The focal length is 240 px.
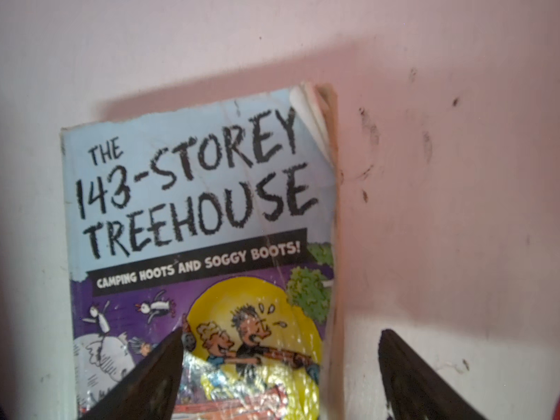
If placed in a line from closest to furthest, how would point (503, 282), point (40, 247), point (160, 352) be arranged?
1. point (160, 352)
2. point (503, 282)
3. point (40, 247)

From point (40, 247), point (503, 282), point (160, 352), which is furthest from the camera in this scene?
point (40, 247)

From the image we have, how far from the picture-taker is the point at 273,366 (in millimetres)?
91

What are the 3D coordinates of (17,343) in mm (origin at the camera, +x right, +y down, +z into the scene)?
(-157, 75, 145)

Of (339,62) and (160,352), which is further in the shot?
(339,62)

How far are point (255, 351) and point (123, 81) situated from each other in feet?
0.466

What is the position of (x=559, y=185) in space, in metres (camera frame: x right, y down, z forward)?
(0.121, -0.010, 0.098)

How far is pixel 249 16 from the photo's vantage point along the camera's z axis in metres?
0.117

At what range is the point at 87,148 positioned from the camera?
0.110 metres

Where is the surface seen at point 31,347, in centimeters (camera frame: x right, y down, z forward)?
(-14.7, 7.6, 14.3)

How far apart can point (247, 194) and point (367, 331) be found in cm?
8.5

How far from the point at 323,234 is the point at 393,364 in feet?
0.161

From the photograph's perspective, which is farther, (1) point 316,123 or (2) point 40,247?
(2) point 40,247

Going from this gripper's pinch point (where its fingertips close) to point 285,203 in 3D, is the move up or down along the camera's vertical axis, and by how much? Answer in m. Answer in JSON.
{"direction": "up", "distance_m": 0.053}

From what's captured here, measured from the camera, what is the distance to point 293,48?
0.114m

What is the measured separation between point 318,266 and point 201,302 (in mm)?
50

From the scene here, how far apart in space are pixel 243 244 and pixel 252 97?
2.08 inches

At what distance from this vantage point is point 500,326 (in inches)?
4.08

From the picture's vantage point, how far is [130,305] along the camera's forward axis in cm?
10.4

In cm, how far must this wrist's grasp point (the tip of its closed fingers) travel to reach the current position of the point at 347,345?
3.9

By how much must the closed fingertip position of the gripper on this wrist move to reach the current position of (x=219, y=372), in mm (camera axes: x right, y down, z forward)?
(-27, 10, 0)

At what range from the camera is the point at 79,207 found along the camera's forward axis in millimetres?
111

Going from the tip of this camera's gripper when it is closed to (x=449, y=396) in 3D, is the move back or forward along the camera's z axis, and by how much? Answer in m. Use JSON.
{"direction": "back", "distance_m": 0.034}

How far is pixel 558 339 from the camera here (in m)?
0.100

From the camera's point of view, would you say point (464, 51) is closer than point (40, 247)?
Yes

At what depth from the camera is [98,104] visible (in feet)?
0.430

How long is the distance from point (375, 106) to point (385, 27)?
34 millimetres
